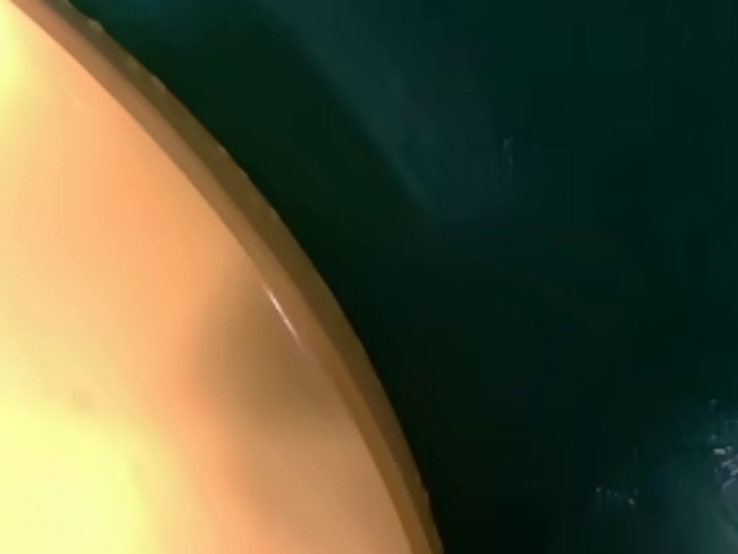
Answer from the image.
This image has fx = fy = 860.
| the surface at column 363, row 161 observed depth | 85 mm. |
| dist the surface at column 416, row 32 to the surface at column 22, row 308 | 53 mm. |
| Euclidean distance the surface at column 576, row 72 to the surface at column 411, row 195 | 19 mm. |
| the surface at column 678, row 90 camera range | 73 mm. |
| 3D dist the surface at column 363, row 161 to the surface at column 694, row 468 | 45 mm. |
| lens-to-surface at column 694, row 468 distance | 82 mm. |
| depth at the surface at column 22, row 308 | 98 mm. |
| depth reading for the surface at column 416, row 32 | 80 mm. |
